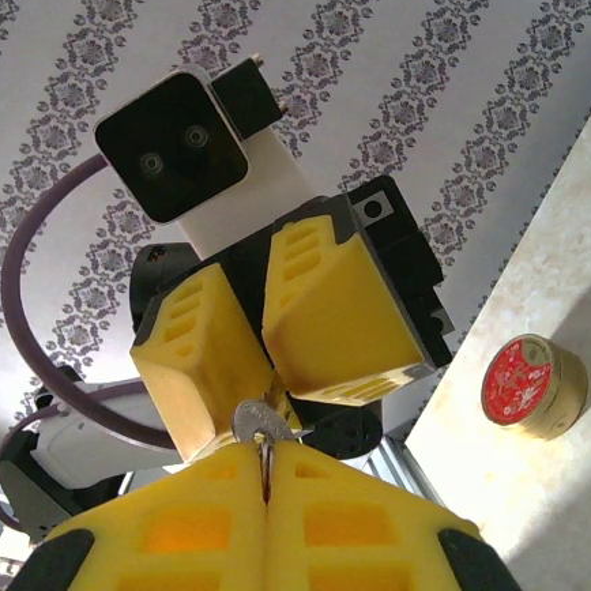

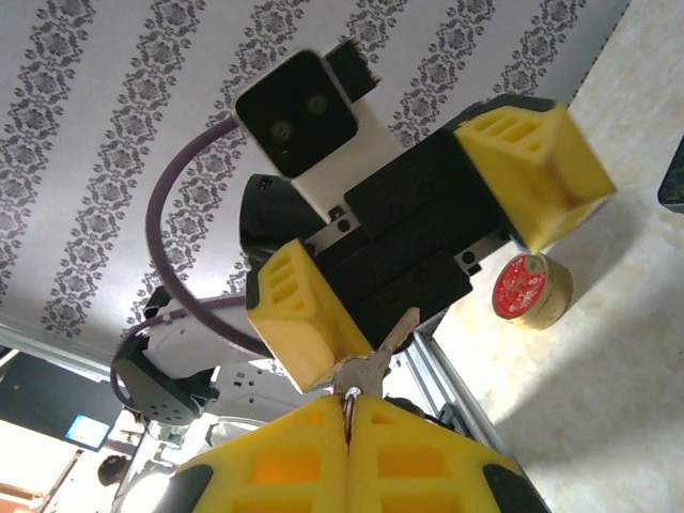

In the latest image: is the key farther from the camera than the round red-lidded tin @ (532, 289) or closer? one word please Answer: Closer.
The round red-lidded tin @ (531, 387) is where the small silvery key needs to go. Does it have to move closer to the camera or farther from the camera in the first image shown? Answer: Farther.
